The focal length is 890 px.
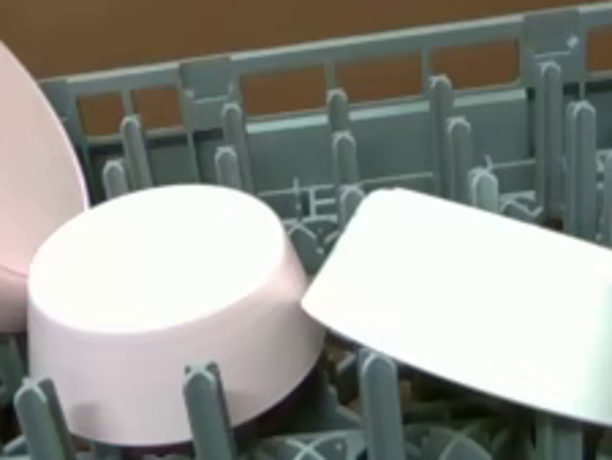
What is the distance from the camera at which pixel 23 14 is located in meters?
0.58

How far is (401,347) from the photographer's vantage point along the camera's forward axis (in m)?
0.26

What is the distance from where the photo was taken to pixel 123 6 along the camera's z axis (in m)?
0.58

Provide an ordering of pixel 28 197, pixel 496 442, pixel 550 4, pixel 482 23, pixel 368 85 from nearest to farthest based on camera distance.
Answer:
pixel 496 442 < pixel 28 197 < pixel 482 23 < pixel 368 85 < pixel 550 4

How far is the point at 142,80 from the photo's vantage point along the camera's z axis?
1.629ft

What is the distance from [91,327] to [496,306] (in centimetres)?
13.3

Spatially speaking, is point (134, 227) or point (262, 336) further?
point (134, 227)

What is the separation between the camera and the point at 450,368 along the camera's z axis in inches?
10.03

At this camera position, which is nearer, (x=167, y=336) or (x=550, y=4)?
(x=167, y=336)

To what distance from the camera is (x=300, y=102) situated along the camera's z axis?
53.8 centimetres

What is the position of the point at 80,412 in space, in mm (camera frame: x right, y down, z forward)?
(-80, 64, 307)

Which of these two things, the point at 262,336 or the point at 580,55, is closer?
the point at 262,336

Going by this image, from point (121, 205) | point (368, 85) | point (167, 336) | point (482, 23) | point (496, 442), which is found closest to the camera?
point (167, 336)

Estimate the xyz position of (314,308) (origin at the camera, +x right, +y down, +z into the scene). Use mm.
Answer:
(2, 25, 289)

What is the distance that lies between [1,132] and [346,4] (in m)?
0.27

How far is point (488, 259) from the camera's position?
27.1 centimetres

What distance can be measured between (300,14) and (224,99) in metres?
0.12

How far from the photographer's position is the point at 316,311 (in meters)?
0.29

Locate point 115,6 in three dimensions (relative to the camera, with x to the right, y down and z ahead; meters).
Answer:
(-0.130, -0.152, 0.584)

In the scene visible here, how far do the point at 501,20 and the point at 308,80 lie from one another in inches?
4.58

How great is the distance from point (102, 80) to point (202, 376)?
27.8cm

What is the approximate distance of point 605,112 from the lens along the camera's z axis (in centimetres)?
51.9

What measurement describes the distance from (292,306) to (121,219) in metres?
0.08
